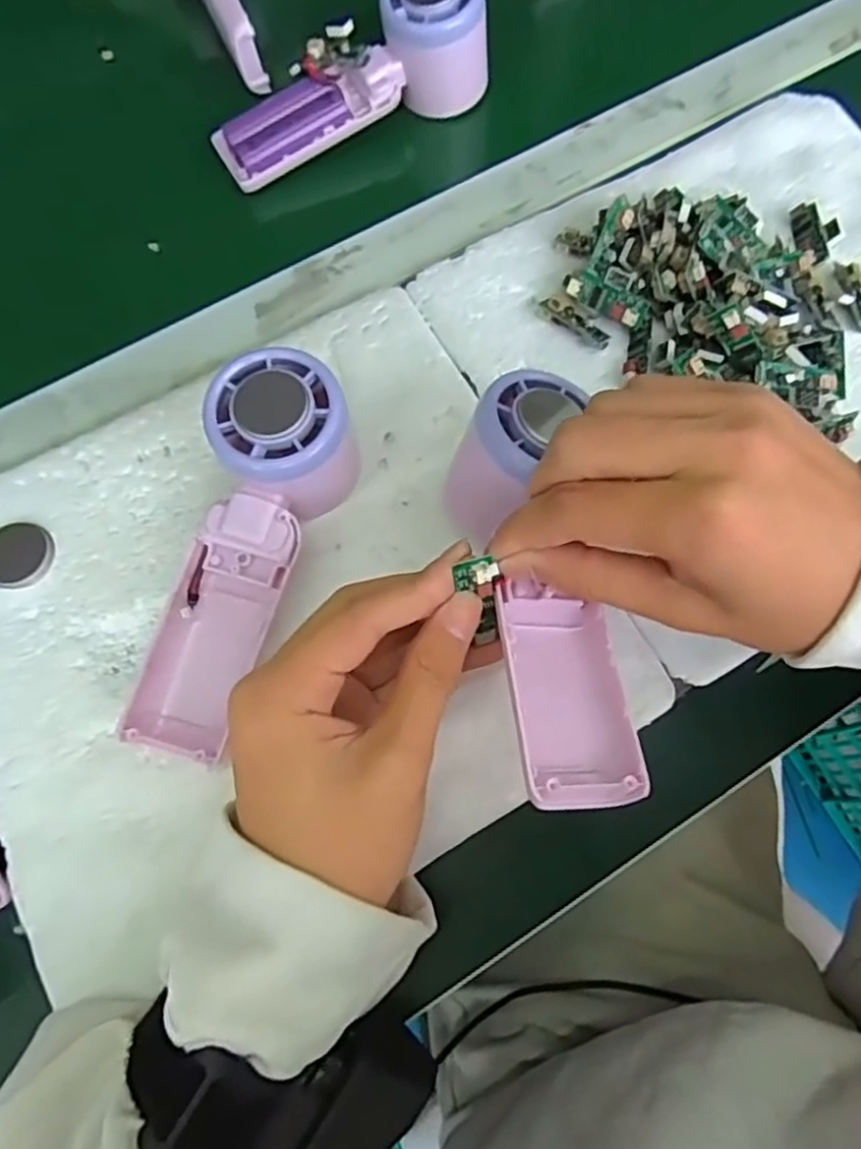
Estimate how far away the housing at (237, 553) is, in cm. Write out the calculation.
Edge pixels: (303, 350), (198, 758)
Physical size ≈ 18.2 cm
Size in the image = √((303 - 198)² + (758 - 350)²) = 421 px
Focal length ≈ 700 px
Depth = focal length · physical size / size in the image = 700 · 18.2 / 421 = 30.3 cm
